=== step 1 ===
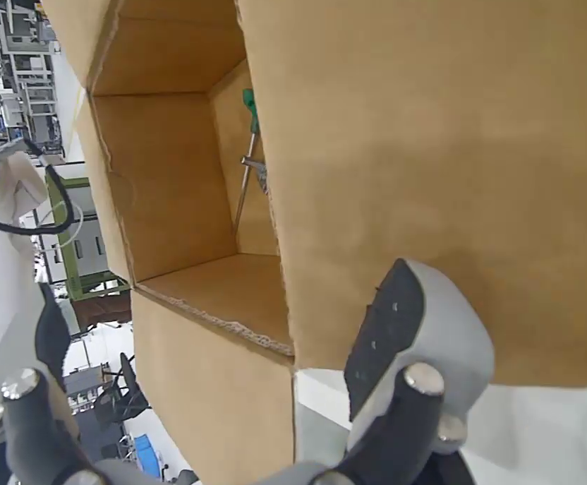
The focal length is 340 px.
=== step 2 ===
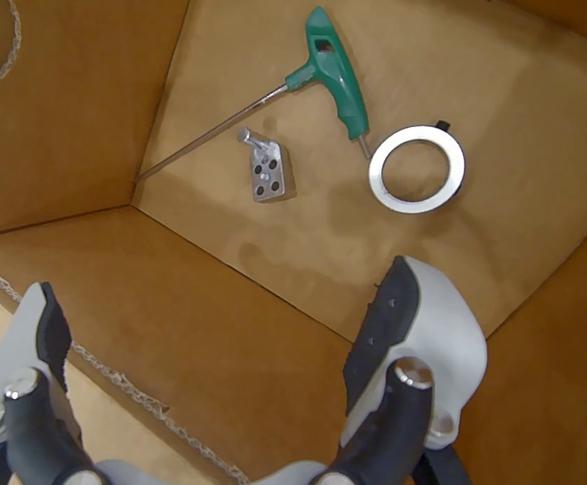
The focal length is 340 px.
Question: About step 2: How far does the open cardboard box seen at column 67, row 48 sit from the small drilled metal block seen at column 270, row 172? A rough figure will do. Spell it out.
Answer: Six inches.

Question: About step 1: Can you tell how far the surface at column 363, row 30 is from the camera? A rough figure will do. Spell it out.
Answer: Four inches.

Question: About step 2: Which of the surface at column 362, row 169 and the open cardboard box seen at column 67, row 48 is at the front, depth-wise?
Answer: The open cardboard box seen at column 67, row 48.

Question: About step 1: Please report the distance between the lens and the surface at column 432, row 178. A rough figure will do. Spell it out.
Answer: Five inches.

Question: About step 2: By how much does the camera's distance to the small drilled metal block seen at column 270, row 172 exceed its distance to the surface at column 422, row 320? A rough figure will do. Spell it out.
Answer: Six inches.

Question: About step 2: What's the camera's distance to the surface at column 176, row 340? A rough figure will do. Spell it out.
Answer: Seven inches.

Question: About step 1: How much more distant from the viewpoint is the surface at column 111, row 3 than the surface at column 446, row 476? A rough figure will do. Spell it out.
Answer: Five inches.

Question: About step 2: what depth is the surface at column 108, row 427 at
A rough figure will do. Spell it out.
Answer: Five inches.

